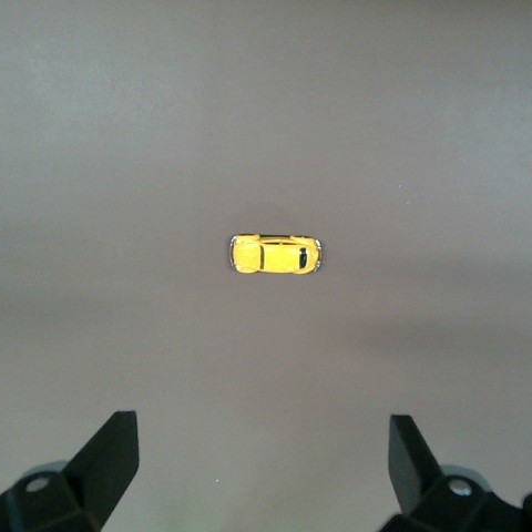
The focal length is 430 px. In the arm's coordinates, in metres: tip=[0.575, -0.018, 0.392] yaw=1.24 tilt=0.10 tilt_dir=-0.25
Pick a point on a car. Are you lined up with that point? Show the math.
Car: pixel (274, 255)
Where the gripper would land: (280, 254)
Offset right in the picture: about -0.007 m
Offset up in the picture: about -0.001 m
Picture right, in the arm's axes = (cos(yaw), sin(yaw)) = (cos(1.24), sin(1.24)) = (0.325, 0.946)
Picture up, in the arm's axes = (-sin(yaw), cos(yaw)) = (-0.946, 0.325)
Move = offset right * picture right + offset up * picture up = -0.007 * (0.325, 0.946) + (-0.001) * (-0.946, 0.325) = (-0.001, -0.007) m
Target = tip + move = (0.575, -0.018) + (-0.001, -0.007) = (0.574, -0.025) m
Distance to move = sqrt((-0.001)^2 + (-0.007)^2) = 0.007 m
Lined up (within 0.02 m)? 0.007 < 0.02, so yes
